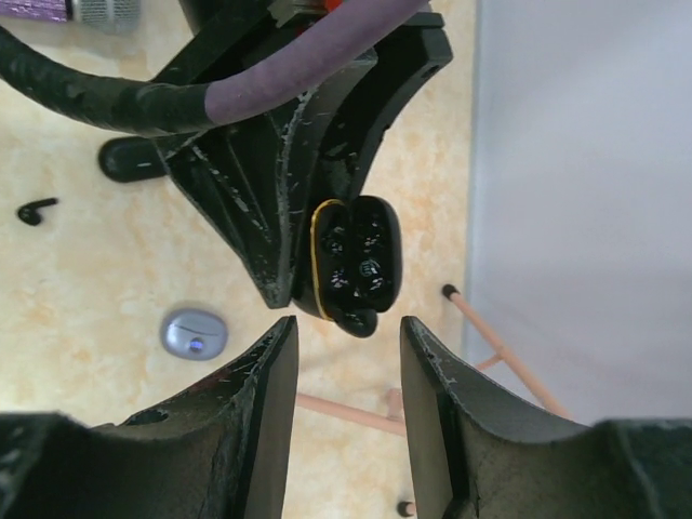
State whether the small black earbud near column 29, row 211 appears left or right of the gripper. -> left
Project the fingertip-to-small black earbud near column 29, row 211 vector onto the approach axis: how long is it? -> approximately 7.7 in
